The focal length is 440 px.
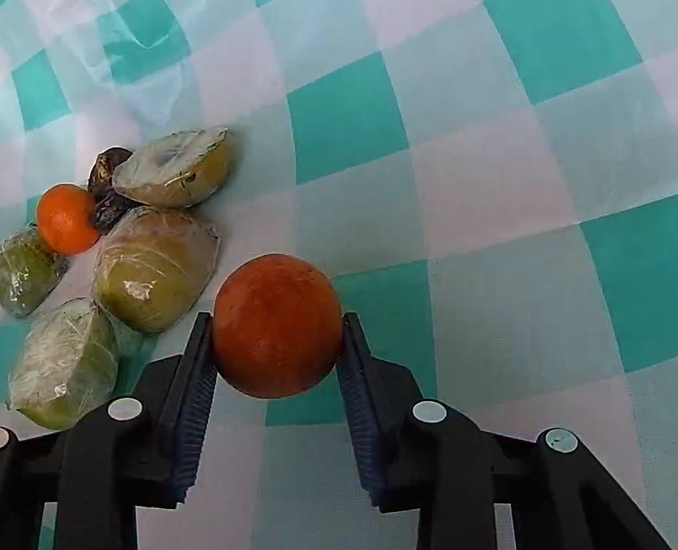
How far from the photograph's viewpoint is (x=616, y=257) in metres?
0.126

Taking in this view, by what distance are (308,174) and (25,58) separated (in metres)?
0.251

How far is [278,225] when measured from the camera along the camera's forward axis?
19.3 centimetres

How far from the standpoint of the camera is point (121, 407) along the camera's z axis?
0.077 m

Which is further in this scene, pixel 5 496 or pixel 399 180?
pixel 399 180

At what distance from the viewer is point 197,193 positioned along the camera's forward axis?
201mm

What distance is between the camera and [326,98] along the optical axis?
0.208m

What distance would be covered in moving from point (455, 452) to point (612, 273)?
90 millimetres

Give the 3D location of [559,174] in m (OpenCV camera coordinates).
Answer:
(0.083, -0.034, 0.148)

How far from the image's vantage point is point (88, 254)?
0.241 metres

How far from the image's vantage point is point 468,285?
0.143 meters

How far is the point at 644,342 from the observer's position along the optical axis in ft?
0.357

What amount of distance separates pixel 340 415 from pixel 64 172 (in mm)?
271

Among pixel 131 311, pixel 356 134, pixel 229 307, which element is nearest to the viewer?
pixel 229 307

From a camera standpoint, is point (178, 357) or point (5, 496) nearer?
point (5, 496)

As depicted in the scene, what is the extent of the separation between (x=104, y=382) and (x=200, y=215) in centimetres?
10.2

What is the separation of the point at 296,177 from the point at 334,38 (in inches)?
3.04

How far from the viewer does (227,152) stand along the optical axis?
0.692 ft

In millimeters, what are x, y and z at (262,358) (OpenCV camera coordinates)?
(-18, 20, 103)

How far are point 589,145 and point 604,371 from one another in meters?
0.086

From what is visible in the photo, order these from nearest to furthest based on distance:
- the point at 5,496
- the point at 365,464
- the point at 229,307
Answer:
the point at 5,496 → the point at 365,464 → the point at 229,307

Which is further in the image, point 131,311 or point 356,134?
point 356,134

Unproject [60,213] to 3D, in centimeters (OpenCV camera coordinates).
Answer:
(-16.0, -3.2, 21.7)
